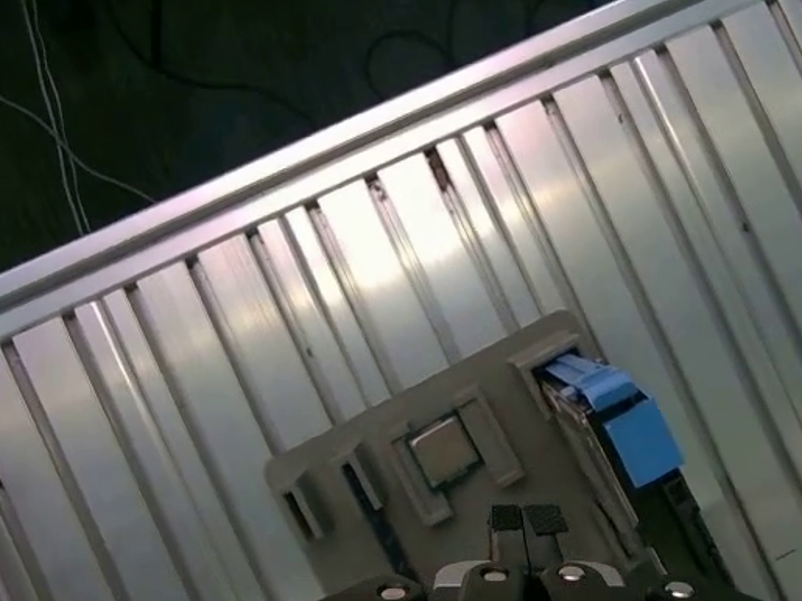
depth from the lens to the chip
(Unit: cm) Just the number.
35.8
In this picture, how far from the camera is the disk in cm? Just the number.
22.0
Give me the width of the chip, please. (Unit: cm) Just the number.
3.1
